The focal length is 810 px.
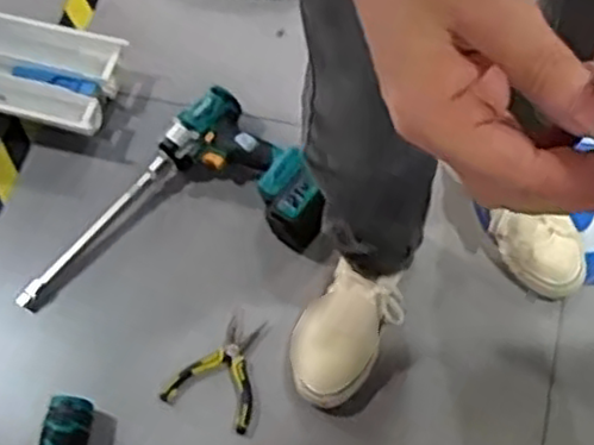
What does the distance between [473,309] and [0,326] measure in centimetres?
59.4

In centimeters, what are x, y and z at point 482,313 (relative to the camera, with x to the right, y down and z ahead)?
(23.8, 11.6, 101.9)

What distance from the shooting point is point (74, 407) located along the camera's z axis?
0.94 meters

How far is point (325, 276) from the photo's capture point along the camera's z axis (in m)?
1.03

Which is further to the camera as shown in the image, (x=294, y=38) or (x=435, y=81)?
(x=294, y=38)

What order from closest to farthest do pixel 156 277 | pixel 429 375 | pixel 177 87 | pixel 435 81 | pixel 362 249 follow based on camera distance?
pixel 435 81 < pixel 362 249 < pixel 429 375 < pixel 156 277 < pixel 177 87

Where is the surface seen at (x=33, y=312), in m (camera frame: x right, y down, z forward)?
(-0.331, 0.115, 1.044)

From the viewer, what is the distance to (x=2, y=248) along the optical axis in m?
1.10

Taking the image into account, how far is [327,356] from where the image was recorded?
935mm

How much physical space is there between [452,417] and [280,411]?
206 millimetres

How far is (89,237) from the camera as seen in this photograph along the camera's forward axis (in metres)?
1.08

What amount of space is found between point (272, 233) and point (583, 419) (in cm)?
45.6

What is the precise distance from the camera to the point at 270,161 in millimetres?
1082

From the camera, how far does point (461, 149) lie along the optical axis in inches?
10.43

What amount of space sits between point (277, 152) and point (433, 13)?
0.83 metres

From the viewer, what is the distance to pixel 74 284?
106.1 centimetres

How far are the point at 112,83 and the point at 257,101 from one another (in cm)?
21.8

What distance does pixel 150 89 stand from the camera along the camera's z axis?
4.068 feet

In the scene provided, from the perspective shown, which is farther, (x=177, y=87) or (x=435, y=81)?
(x=177, y=87)

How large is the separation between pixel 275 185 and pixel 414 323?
0.25 metres

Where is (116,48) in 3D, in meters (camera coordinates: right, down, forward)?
(-0.259, -0.251, 1.211)

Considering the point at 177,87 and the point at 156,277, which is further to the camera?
the point at 177,87

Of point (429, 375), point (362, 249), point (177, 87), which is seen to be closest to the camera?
point (362, 249)
